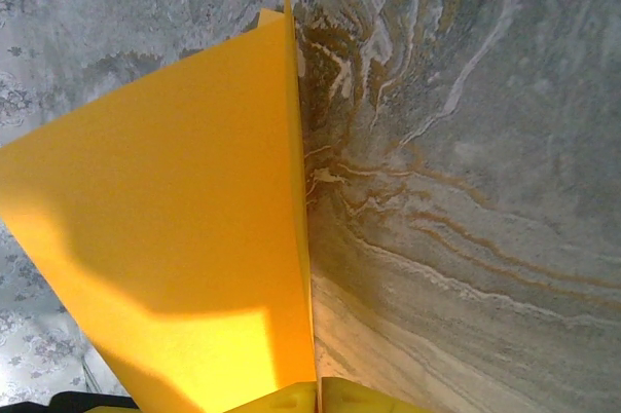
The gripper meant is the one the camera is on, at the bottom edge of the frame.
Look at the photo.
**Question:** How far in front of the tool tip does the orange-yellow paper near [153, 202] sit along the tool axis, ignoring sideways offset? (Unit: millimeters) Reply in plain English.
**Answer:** The axial distance from the jaws to the orange-yellow paper near [153, 202] is 33 millimeters.

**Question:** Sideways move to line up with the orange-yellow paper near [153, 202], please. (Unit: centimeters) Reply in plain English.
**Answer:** The lateral offset of the orange-yellow paper near [153, 202] from the gripper fingertips is 4.4 centimeters left.

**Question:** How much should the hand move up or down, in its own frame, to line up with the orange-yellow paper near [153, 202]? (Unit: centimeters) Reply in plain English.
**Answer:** In the gripper frame, the vertical correction needed to align with the orange-yellow paper near [153, 202] is 3.7 centimeters up.

